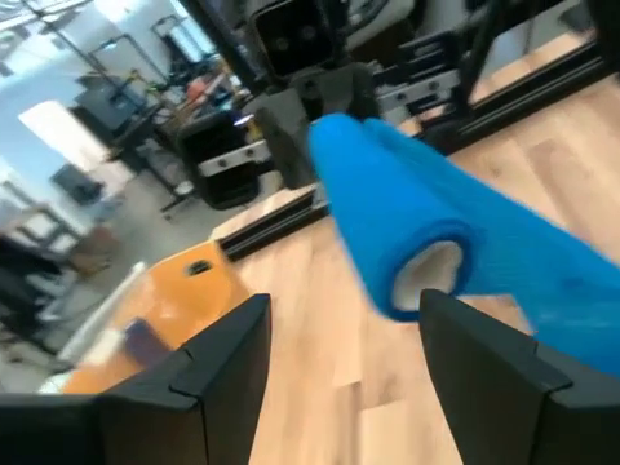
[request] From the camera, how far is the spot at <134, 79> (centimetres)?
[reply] 397.7 cm
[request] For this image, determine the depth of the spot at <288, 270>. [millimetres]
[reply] 637 mm
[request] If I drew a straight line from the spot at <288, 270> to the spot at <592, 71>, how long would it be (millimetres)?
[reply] 478 mm
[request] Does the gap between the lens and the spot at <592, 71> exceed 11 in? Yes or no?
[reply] Yes
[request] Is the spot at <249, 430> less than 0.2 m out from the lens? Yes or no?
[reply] Yes
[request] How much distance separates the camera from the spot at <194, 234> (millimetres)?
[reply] 3577 mm
